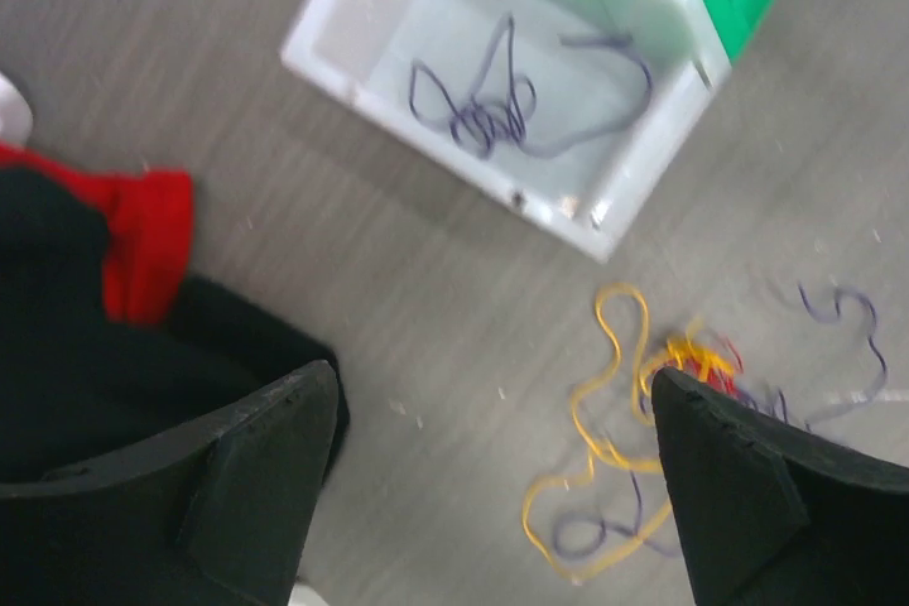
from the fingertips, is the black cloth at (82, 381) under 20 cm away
Yes.

